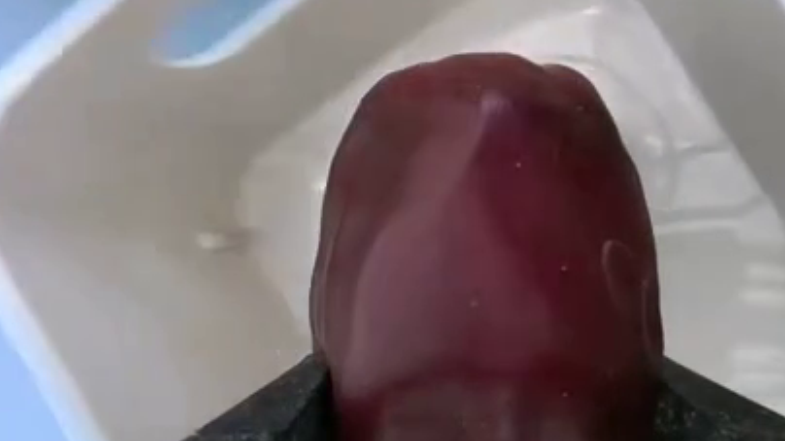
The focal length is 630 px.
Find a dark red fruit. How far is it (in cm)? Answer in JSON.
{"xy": [484, 290], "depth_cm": 8.1}
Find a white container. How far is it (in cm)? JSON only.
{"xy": [138, 164], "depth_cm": 14.0}
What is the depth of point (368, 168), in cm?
9.5
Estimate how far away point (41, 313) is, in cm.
10.8
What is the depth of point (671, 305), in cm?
16.3
